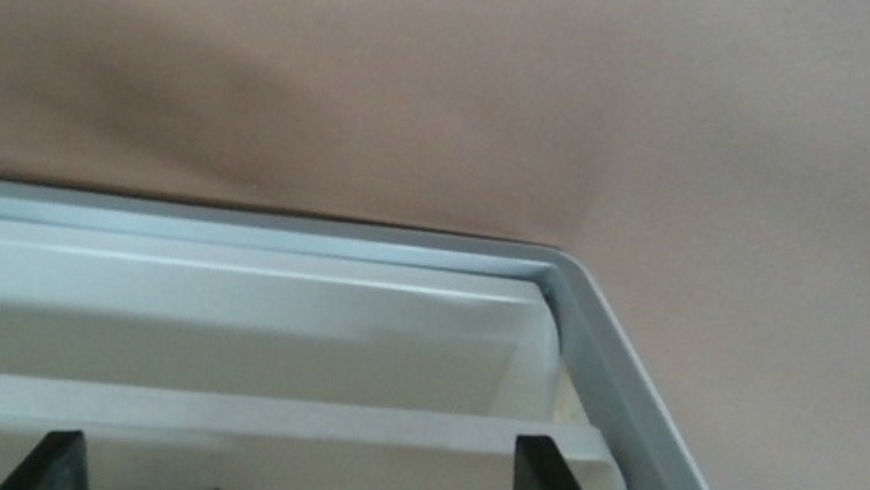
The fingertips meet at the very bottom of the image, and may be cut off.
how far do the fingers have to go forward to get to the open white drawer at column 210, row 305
Approx. 9.2 centimeters

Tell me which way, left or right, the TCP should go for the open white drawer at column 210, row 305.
Left

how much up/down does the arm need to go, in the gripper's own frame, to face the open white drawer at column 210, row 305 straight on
Up 1.7 centimeters

